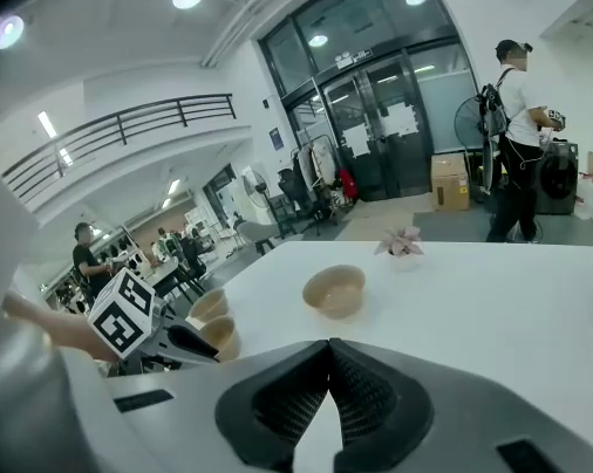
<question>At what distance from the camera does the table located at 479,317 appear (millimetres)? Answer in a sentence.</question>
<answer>The table located at 479,317 sits 149 mm from the camera.</answer>
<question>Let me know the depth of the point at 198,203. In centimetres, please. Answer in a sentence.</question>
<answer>From the viewpoint of this photo, the point at 198,203 is 524.4 cm away.</answer>
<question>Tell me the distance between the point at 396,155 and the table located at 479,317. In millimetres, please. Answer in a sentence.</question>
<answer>The direct distance between the point at 396,155 and the table located at 479,317 works out to 3318 mm.</answer>
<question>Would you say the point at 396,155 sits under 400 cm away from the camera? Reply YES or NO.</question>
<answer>YES</answer>
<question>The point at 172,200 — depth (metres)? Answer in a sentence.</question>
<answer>The range from the camera to the point at 172,200 is 4.925 m.</answer>
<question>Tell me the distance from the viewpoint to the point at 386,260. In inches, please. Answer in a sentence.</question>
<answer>The camera is separated from the point at 386,260 by 14.7 in.</answer>
